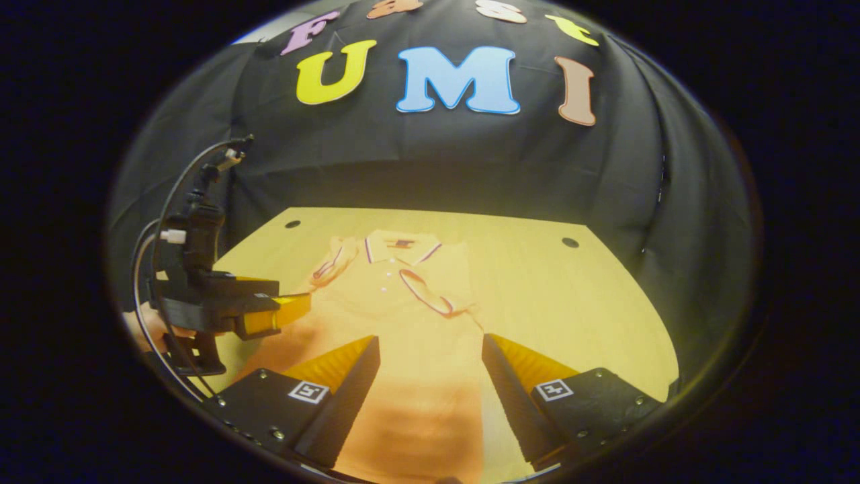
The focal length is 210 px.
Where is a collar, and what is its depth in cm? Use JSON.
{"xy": [410, 247], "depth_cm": 46.7}
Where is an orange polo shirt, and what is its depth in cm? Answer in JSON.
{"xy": [390, 288], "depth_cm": 36.2}
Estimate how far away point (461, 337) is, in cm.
27.7
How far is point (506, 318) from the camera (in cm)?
31.0
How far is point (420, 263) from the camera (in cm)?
41.8
